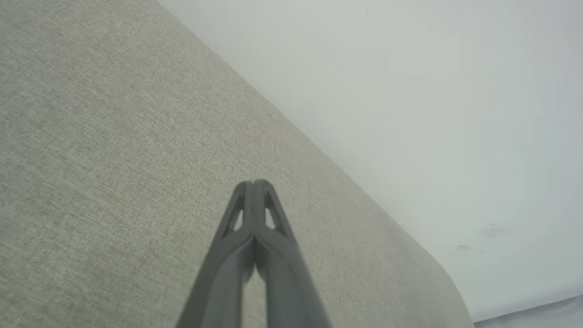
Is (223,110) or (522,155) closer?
(223,110)

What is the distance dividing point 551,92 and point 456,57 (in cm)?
21.7

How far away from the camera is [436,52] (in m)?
0.569

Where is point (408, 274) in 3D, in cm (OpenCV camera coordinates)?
(17.4, 16.6, 46.3)

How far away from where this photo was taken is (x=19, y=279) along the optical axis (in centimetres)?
12.6

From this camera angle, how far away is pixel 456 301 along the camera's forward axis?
583 millimetres

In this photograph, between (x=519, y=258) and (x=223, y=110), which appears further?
(x=519, y=258)

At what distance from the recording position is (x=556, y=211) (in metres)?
0.809

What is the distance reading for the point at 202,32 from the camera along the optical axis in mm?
555

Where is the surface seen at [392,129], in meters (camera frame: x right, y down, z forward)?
(0.217, -0.075, 0.674)

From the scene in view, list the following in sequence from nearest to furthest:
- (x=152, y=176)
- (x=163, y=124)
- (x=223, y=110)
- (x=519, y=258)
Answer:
(x=152, y=176) < (x=163, y=124) < (x=223, y=110) < (x=519, y=258)

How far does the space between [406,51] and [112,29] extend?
490 mm

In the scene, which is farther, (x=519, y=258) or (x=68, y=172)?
(x=519, y=258)

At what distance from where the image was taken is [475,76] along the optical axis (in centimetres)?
59.6

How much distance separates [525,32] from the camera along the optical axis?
546mm

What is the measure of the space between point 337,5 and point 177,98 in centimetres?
37.5

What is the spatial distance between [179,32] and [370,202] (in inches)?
15.21

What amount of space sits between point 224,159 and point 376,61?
42.0 cm

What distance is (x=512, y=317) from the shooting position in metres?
1.135

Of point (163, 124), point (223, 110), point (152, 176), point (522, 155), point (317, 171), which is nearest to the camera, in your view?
point (152, 176)

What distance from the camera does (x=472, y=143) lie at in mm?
689

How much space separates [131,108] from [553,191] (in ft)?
3.107

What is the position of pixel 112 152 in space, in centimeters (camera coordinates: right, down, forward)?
(-12.0, -0.8, 19.4)
